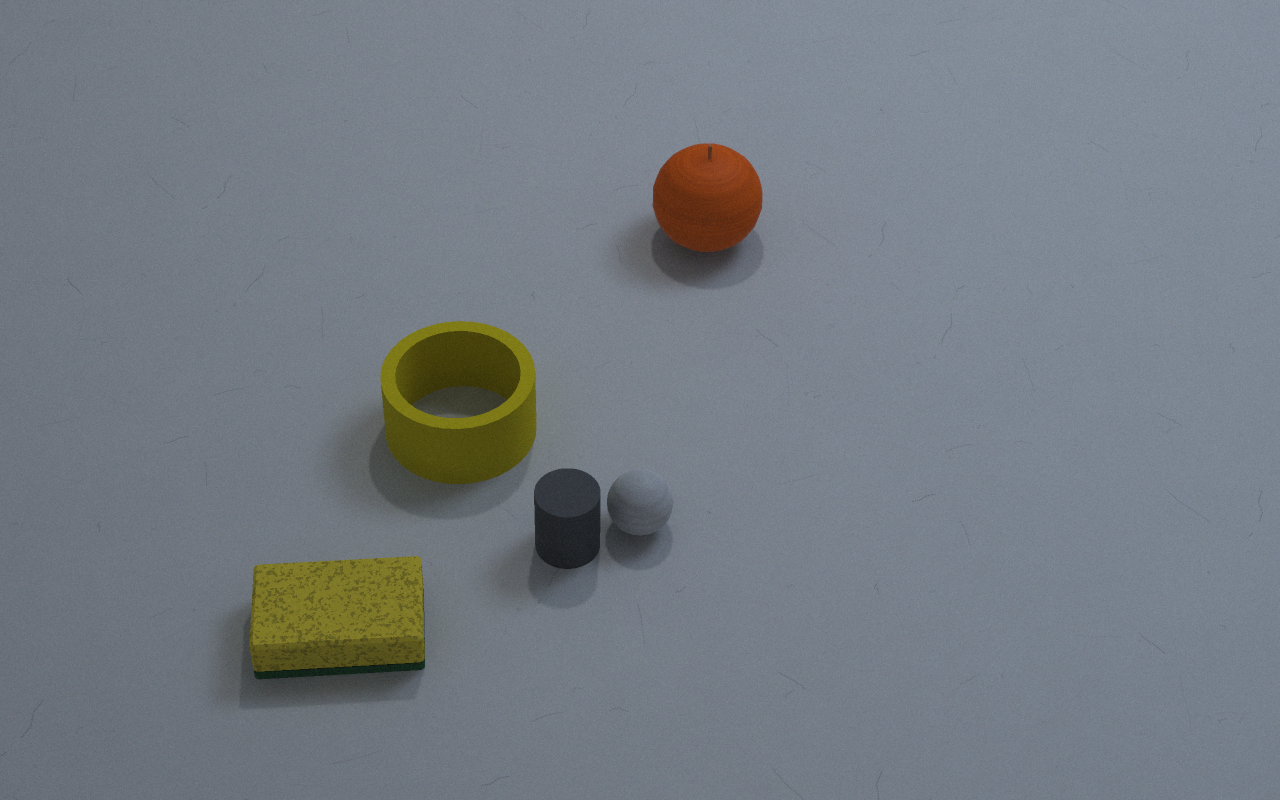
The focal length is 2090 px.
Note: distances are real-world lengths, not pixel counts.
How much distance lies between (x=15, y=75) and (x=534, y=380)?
21.36 inches

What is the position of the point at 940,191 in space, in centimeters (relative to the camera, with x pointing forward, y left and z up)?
(147.9, -21.2, 14.7)

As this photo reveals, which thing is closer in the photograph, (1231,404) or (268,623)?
(268,623)

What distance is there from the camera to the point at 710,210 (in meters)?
1.380

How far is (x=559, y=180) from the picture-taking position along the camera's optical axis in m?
1.479

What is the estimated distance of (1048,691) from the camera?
46.01 inches

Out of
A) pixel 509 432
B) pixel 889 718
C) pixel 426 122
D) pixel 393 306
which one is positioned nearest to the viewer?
pixel 889 718

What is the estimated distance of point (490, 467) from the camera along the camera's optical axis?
1.268 metres

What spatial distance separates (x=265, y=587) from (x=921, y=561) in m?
0.381

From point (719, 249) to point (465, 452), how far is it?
0.848 ft

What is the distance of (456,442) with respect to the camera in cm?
124.6

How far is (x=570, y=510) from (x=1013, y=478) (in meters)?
0.283

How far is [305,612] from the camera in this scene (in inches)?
45.71

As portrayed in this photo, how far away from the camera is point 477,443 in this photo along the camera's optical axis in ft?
4.099

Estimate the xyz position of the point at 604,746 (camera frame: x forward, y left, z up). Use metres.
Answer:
(1.137, 0.019, -0.188)

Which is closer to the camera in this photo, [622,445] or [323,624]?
[323,624]

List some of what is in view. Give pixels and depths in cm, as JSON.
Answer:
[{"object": "cylinder", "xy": [567, 518], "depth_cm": 119.4}]

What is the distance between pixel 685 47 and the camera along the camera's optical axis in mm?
1596
